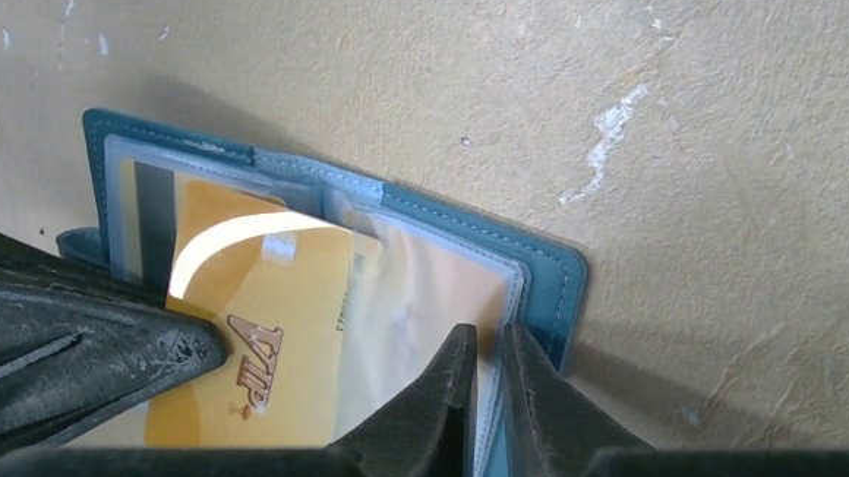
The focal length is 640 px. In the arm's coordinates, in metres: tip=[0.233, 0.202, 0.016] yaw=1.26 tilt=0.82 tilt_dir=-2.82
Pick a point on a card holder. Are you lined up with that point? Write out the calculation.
Card holder: at (450, 249)
Going straight down, the gripper lands at: (504, 327)
Gap right in the picture ~ -0.013 m
Gap up in the picture ~ 0.019 m
Picture right, in the arm's axes = (cos(yaw), sin(yaw)) = (cos(1.26), sin(1.26)) = (0.306, 0.952)
Picture up, in the arm's axes = (-sin(yaw), cos(yaw)) = (-0.952, 0.306)
Move = gap right * picture right + gap up * picture up = -0.013 * (0.306, 0.952) + 0.019 * (-0.952, 0.306) = (-0.022, -0.007) m
Target = tip + move = (0.233, 0.202) + (-0.022, -0.007) = (0.211, 0.195) m
Length of the move = sqrt((-0.022)**2 + (-0.007)**2) = 0.023 m
Lined up (within 0.02 m)? 0.023 >= 0.02, so no
